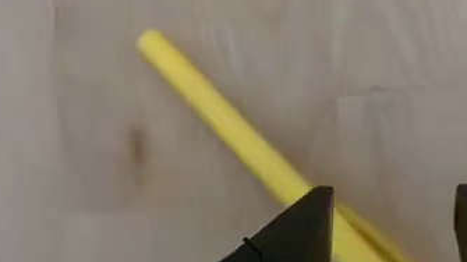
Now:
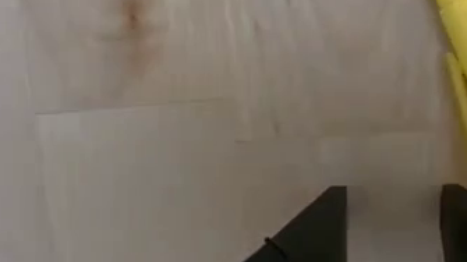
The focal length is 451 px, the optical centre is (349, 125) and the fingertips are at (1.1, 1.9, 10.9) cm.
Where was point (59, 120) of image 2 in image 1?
[82, 218]
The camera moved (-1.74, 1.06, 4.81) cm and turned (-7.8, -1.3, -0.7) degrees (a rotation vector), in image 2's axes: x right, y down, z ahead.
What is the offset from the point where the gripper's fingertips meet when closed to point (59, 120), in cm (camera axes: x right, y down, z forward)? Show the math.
Match in image 1: (82, 218)
Lens distortion: small
Without the rotation = (82, 218) rotated by (7.8, 1.3, 0.7) degrees = (100, 151)
Disparity in x = 100 - 59 = 41 px
Pixels from centre = 100 - 349 = -249 px
Depth = (focal length × move right - pixels from centre × move ahead) / disparity = (451 × (-1.74) - (-249) × 4.81) / 41 = (-784.74 - (-1197.69)) / 41 = 412.95 / 41 = 10.1 cm
Right of the camera = (x - centre x) × depth / focal length = (59 - 349) × 10.1 / 451 = -6.5 cm
Down from the camera = (y - centre y) × depth / focal length = (120 - 125) × 10.1 / 451 = -0.1 cm
Offset = (right, down, depth) - fingertips = (-6.5, -0.1, 10.1) - (1.1, 1.9, 10.9) = (-7.6, -2.0, -0.8) cm
Would the fingertips close on that exact spot? no
